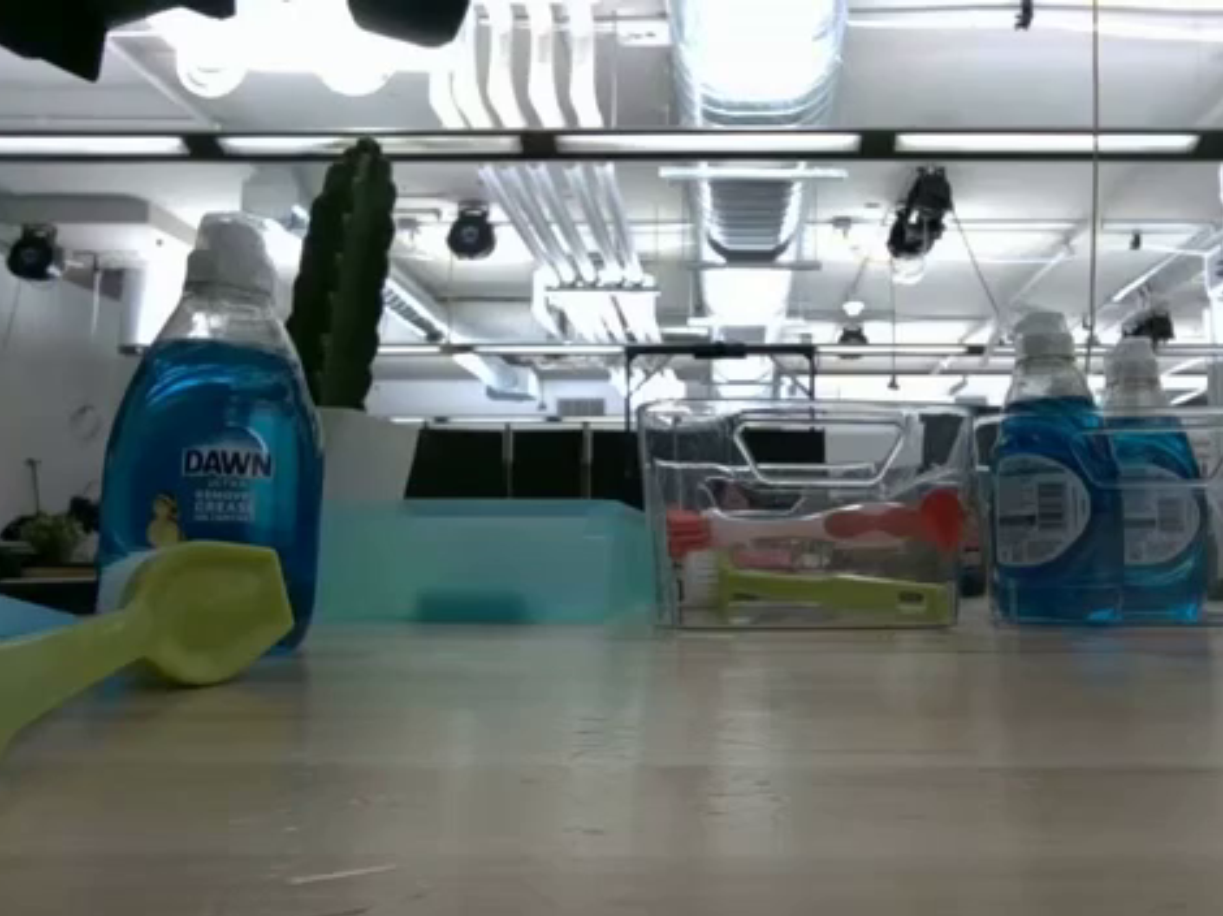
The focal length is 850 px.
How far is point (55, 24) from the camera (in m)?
0.346
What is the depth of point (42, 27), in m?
0.343
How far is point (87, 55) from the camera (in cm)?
35.7
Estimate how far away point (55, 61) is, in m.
0.348
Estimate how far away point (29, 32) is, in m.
0.339
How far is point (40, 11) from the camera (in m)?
0.342
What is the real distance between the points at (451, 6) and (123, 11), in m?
0.127
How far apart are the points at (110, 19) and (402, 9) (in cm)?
12.2
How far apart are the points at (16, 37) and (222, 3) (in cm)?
8.0
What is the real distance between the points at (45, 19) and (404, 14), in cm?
14.4
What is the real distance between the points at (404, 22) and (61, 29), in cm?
14.0
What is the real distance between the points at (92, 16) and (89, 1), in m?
0.015
